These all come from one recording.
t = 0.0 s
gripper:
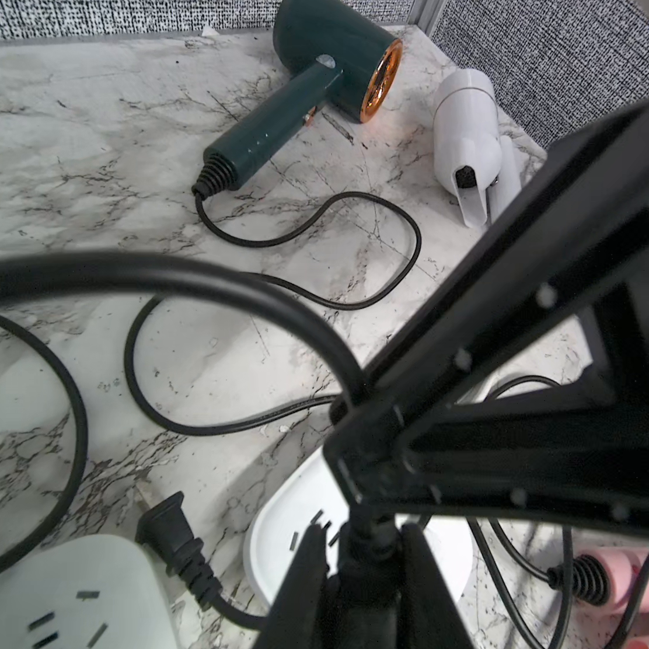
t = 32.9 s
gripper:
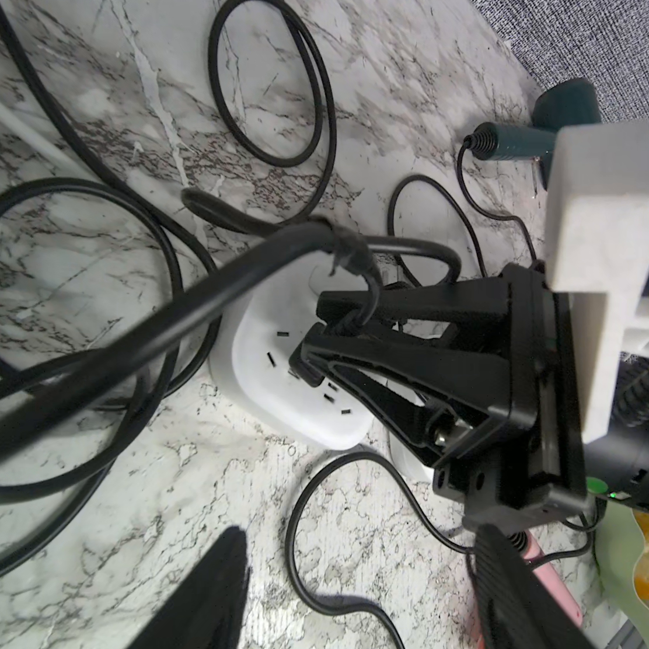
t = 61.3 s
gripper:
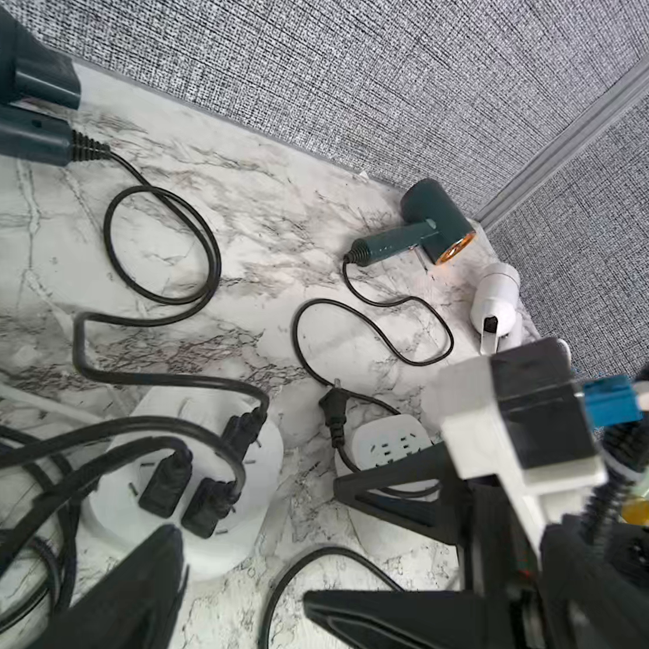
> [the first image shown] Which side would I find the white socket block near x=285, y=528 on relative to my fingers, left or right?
left
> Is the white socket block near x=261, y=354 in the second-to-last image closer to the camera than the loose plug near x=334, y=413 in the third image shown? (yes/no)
Yes
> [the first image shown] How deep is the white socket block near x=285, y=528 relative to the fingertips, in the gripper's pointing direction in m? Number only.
0.054
